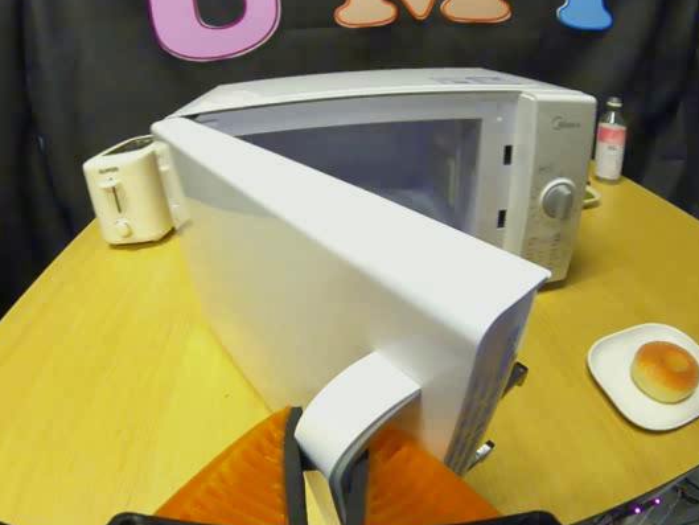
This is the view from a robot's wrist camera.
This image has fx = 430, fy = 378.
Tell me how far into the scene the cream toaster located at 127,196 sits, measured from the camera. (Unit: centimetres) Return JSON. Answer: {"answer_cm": 56.6}
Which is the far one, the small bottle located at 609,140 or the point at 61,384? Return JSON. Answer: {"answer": "small bottle located at 609,140"}
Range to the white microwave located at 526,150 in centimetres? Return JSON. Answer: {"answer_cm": 35.2}
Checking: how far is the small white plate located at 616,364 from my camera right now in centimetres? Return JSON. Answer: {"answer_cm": 32.3}
